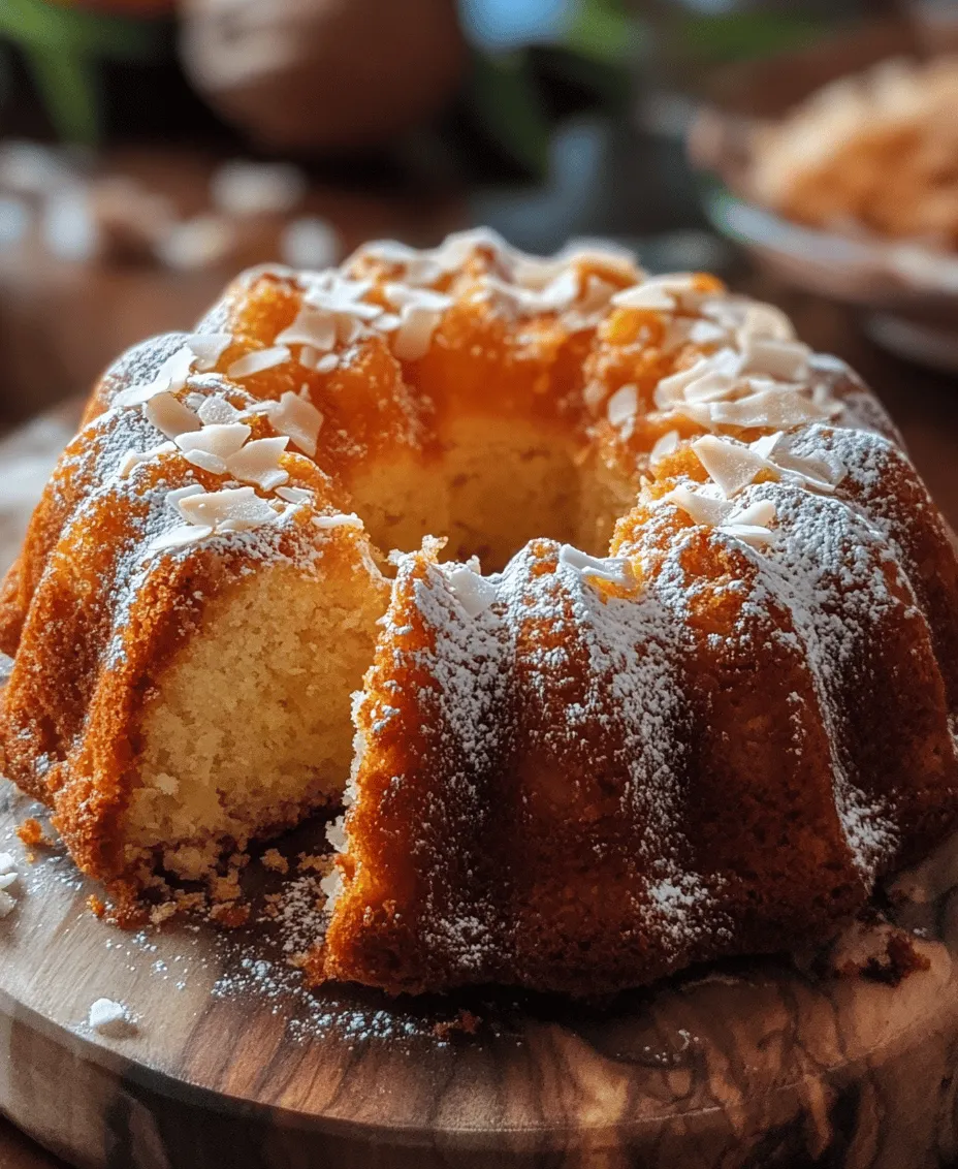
Which has the larger distance to the camera, the cake hole in center at x=486, y=495 or the coconut flake at x=228, y=508? -> The cake hole in center
Estimate the real-world distance between pixel x=210, y=675 and the cake hole in center at x=486, y=495. -> Around 11.6 cm
What is the distance between the camera and pixel x=210, y=675? -> Around 48.5 cm
